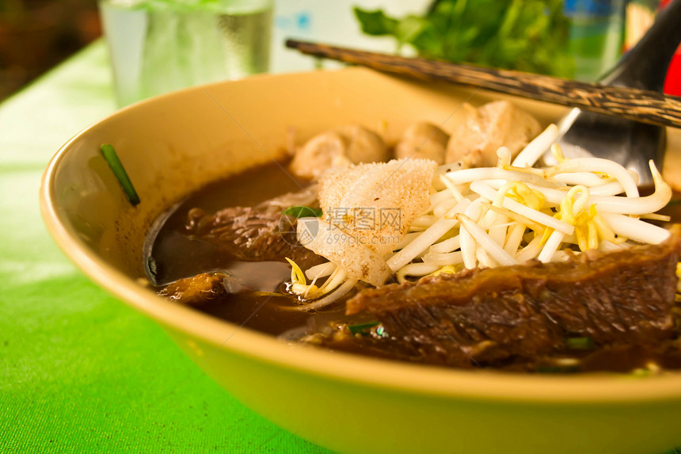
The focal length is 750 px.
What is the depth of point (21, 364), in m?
0.199
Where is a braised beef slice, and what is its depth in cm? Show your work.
Location: (250, 235)
Edge pixels: (188, 219), (323, 259)
Span in pixels = √((323 − 188)² + (259 − 219)²) = 141 px
True span ≈ 4.0 cm
Depth = focal length × true span / span in pixels = 750 × 4.0 / 141 = 21.3 cm
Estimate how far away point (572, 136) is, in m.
0.251
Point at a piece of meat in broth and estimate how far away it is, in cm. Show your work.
Location: (367, 215)
Edge pixels: (324, 256), (425, 159)
Span in pixels = √((425 − 324)² + (256 − 159)²) = 140 px
True span ≈ 3.6 cm
Depth = focal length × true span / span in pixels = 750 × 3.6 / 140 = 19.3 cm
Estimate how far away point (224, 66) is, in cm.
32.4
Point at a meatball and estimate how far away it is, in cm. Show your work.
Location: (338, 150)
Edge pixels: (291, 162), (382, 140)
Span in pixels = √((382 − 291)² + (162 − 140)²) = 94 px
True span ≈ 3.2 cm
Depth = focal length × true span / span in pixels = 750 × 3.2 / 94 = 25.5 cm
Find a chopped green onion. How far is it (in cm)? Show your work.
Location: (119, 173)
Edge pixels: (104, 144), (136, 204)
Span in pixels = √((136 − 104)² + (204 − 144)²) = 68 px
True span ≈ 1.8 cm
Depth = focal length × true span / span in pixels = 750 × 1.8 / 68 = 19.9 cm
